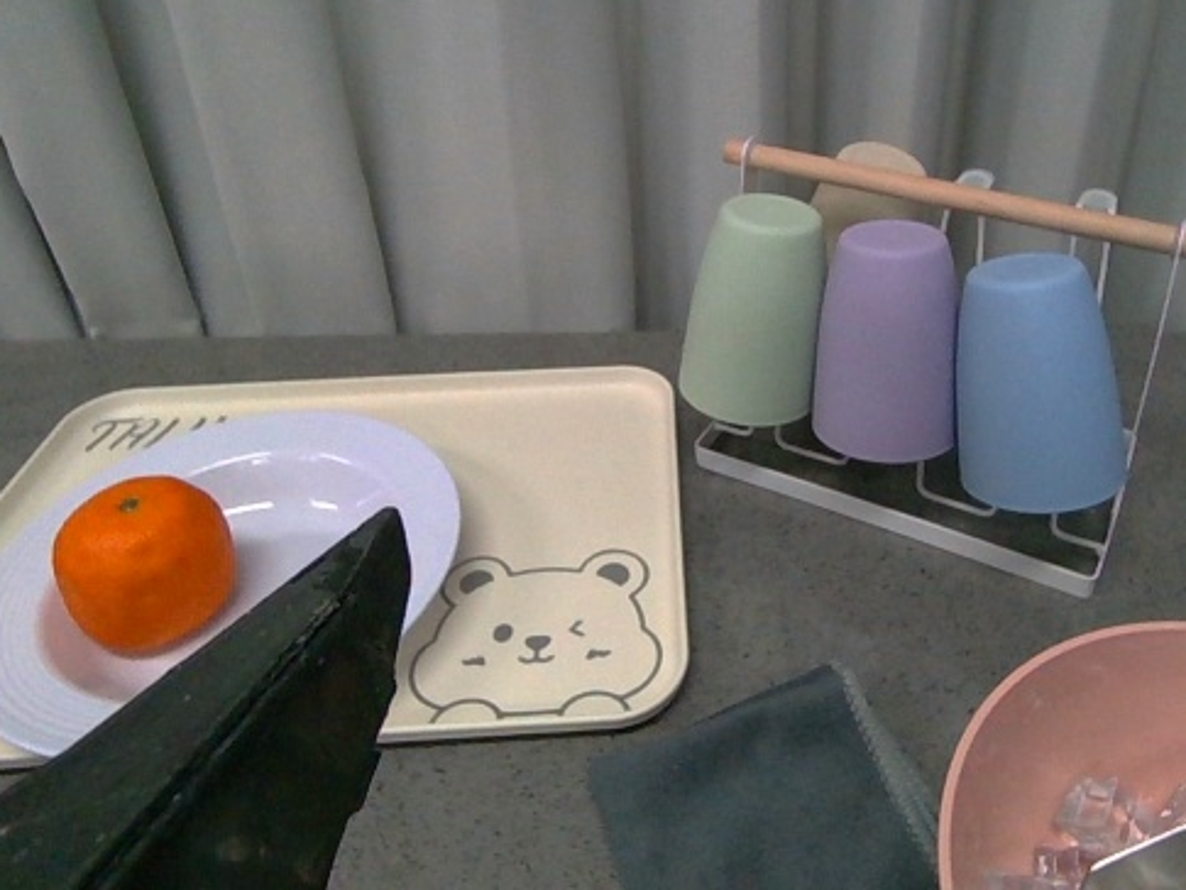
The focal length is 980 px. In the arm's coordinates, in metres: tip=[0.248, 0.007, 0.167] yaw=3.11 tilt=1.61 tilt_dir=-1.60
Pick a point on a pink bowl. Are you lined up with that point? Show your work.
Pink bowl: pixel (1126, 756)
Going straight down, the gripper lands: below the image
Offset right in the image ≈ 0.138 m
Offset up in the image ≈ 0.163 m
Image right, in the arm's axes = (cos(yaw), sin(yaw)) = (cos(3.11), sin(3.11)) = (-1.000, 0.032)
Image up, in the arm's axes = (-sin(yaw), cos(yaw)) = (-0.032, -1.000)
Move = offset right × image right + offset up × image up = 0.138 × (-1.000, 0.032) + 0.163 × (-0.032, -1.000) = (-0.143, -0.159) m
Goal = tip + move = (0.248, 0.007) + (-0.143, -0.159) = (0.105, -0.152) m
Length of the move = √((-0.143)² + (-0.159)²) = 0.214 m
Lined up (within 0.02 m)? 0.214 ≥ 0.02, so no
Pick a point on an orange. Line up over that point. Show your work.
Orange: pixel (143, 563)
Going straight down, the gripper lands: below the image
Offset right in the image ≈ -0.270 m
Offset up in the image ≈ 0.251 m
Image right, in the arm's axes = (cos(yaw), sin(yaw)) = (cos(3.11), sin(3.11)) = (-1.000, 0.032)
Image up, in the arm's axes = (-sin(yaw), cos(yaw)) = (-0.032, -1.000)
Move = offset right × image right + offset up × image up = -0.270 × (-1.000, 0.032) + 0.251 × (-0.032, -1.000) = (0.262, -0.260) m
Goal = tip + move = (0.248, 0.007) + (0.262, -0.260) = (0.510, -0.253) m
Length of the move = √(0.262² + (-0.260)²) = 0.369 m
Lined up already (within 0.02 m)? 0.369 ≥ 0.02, so no
